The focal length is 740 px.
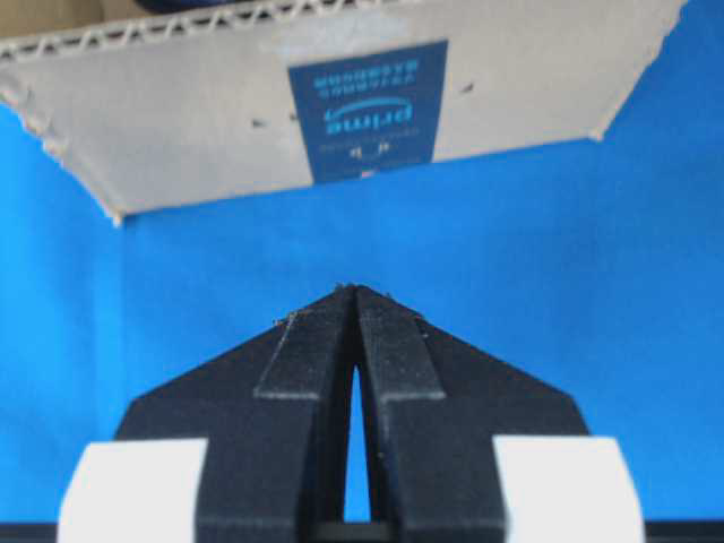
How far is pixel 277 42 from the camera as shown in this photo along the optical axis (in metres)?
0.206

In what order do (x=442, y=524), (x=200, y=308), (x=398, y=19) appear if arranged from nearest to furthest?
1. (x=442, y=524)
2. (x=398, y=19)
3. (x=200, y=308)

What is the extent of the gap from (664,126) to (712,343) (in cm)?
9.2

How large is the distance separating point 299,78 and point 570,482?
0.173 metres

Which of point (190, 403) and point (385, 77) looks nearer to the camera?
point (190, 403)

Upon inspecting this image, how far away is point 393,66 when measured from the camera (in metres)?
0.227

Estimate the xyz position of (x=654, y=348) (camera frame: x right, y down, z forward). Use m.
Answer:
(0.110, 0.025, 0.272)

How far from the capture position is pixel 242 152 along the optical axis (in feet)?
0.864

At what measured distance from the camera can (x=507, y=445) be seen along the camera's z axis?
3.26 inches

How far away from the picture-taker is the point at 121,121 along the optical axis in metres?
0.231

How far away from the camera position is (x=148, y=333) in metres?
0.283

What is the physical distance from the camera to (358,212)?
29.5 centimetres

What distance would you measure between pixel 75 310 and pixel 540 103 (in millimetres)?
193

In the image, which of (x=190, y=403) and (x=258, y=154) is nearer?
(x=190, y=403)

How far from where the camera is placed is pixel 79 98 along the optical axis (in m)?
0.217

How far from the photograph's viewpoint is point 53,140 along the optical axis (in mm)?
234

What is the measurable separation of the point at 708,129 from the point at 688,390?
0.110 meters

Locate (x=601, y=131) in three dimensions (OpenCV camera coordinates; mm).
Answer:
(97, -60, 293)

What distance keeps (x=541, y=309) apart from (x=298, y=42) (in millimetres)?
137

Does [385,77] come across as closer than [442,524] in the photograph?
No

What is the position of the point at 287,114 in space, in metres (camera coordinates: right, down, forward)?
(-0.023, -0.056, 0.243)

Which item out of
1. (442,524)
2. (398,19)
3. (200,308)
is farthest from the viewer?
(200,308)

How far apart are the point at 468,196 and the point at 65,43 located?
0.161m
